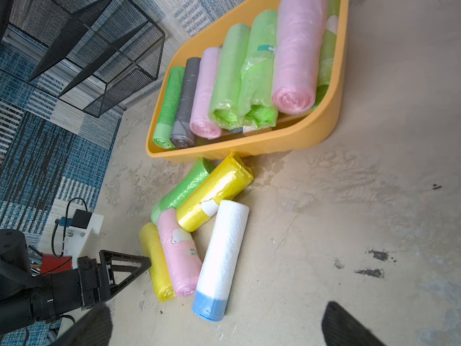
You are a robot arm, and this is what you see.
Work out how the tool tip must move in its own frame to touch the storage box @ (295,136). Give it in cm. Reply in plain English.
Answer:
Should be 8.6 centimetres to the right, 3.2 centimetres up and 17.9 centimetres forward.
